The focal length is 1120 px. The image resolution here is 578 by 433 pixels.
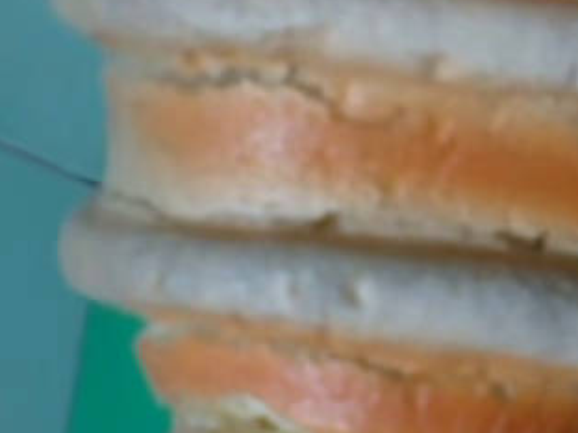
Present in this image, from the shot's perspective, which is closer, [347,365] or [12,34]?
[347,365]

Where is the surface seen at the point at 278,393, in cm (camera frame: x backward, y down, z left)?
(-7.5, 1.2, 0.1)

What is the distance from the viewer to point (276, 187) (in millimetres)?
73

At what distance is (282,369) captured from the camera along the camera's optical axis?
0.075m

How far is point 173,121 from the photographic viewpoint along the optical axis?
0.075 metres

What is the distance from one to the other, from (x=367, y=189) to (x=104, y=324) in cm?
50.3

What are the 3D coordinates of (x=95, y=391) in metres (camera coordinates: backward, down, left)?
(-0.554, 0.085, 0.093)

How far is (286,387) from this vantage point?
0.075 m

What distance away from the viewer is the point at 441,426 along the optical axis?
0.244ft

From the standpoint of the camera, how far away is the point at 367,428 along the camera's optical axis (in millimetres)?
74

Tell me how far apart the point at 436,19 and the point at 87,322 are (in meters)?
0.519

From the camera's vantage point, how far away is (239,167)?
7.3cm

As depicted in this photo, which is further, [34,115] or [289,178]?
[34,115]

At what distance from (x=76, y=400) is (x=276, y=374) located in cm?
50.3

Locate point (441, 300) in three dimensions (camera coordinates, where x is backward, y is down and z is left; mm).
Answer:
(-71, 5, -10)

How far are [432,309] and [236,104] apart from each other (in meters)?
0.018

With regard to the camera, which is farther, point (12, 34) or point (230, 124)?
point (12, 34)

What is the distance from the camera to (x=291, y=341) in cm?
7.4

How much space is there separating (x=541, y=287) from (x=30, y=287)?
0.509 meters

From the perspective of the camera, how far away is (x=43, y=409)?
0.563 metres
